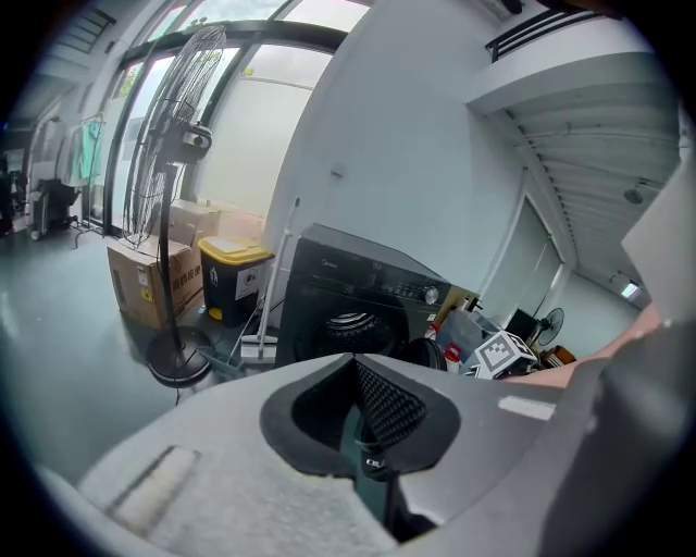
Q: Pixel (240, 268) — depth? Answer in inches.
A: It's roughly 34.7 in from the lens.
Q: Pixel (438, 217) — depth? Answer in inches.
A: It's roughly 50.5 in from the lens.
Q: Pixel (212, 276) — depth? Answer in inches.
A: It's roughly 35.3 in from the lens.
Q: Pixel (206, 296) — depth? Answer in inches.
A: It's roughly 38.9 in from the lens.
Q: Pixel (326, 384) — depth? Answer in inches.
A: It's roughly 3.1 in from the lens.
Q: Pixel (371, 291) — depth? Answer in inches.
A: It's roughly 21.0 in from the lens.
